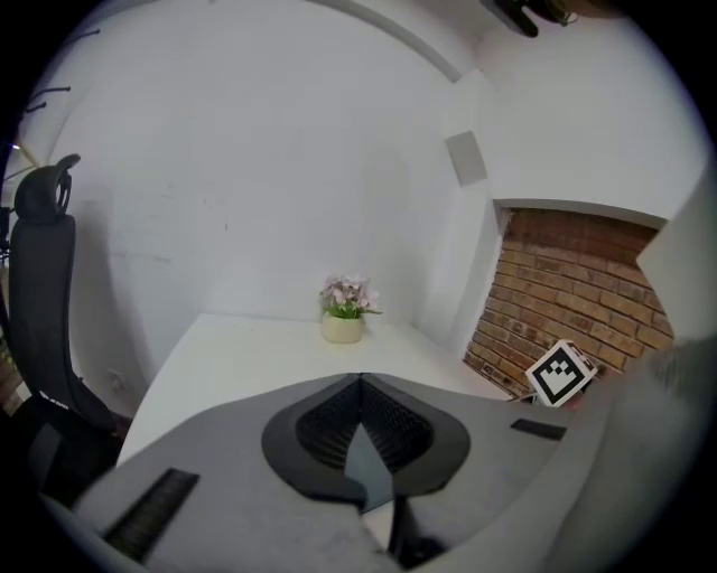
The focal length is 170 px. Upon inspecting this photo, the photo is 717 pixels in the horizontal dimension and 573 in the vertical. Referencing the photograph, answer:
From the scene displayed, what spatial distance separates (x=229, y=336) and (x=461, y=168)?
1.093 meters

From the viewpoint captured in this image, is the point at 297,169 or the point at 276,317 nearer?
the point at 297,169

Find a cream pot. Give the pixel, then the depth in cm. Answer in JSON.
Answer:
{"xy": [343, 328], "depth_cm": 47.1}

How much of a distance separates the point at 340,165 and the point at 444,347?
83.8 centimetres

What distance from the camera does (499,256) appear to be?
0.693m

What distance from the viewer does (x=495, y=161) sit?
54.2 centimetres

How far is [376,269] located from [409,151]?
49.0 centimetres

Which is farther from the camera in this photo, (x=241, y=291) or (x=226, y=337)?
(x=241, y=291)

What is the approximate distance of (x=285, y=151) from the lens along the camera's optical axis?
0.391 m

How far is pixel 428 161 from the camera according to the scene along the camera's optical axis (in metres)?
0.590

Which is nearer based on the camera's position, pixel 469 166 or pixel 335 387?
pixel 335 387

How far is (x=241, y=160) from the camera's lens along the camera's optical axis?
0.349 meters

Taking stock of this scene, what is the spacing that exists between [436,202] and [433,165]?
16.5 cm

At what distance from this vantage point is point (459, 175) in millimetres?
661

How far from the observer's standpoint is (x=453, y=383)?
0.390 m

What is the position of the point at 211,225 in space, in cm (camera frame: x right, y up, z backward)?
(-41.5, 17.0, -36.5)

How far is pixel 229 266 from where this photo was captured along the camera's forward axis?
414mm

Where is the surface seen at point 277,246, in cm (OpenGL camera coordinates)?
(-24.4, 11.7, -46.1)
